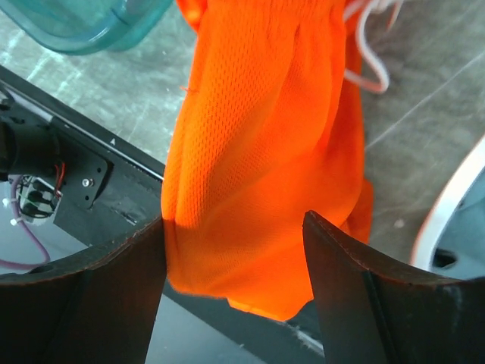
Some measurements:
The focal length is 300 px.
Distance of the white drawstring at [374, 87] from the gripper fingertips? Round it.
23 cm

